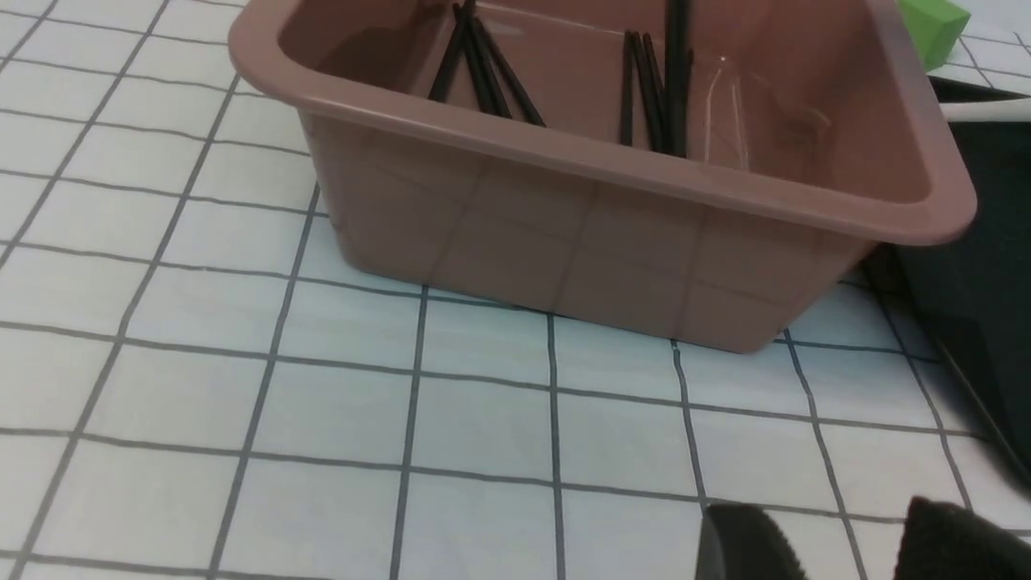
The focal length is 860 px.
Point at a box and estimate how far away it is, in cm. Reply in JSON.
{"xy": [611, 249], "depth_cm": 30.2}
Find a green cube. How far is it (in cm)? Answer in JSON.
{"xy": [934, 30], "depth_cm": 51.7}
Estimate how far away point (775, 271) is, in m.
0.296
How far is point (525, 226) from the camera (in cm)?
29.9
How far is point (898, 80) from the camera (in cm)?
32.2
